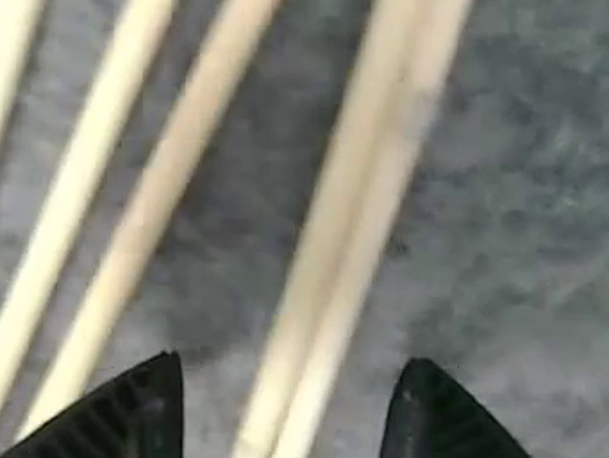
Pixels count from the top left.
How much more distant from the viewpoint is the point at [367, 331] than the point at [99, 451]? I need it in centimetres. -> About 2.2 cm
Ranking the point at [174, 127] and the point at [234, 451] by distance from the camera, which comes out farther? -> The point at [234, 451]
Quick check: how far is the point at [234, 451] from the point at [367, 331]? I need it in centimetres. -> About 3.0 cm
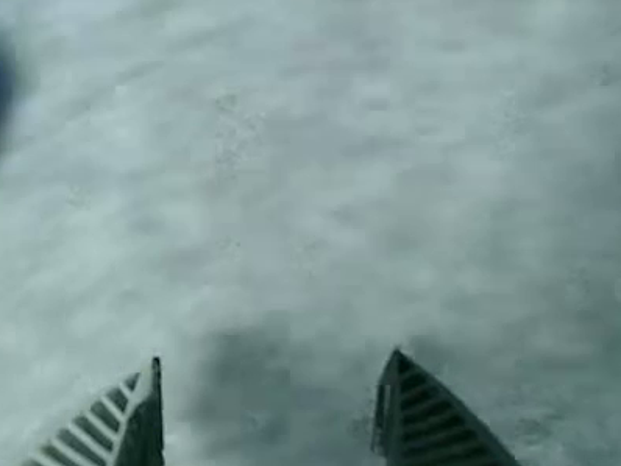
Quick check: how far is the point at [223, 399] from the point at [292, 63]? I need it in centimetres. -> About 5.9 cm
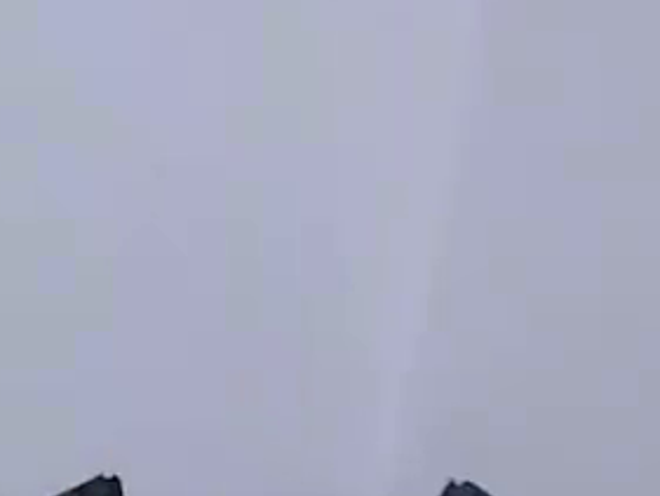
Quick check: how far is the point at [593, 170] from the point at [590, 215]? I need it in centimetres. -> About 2.2 cm
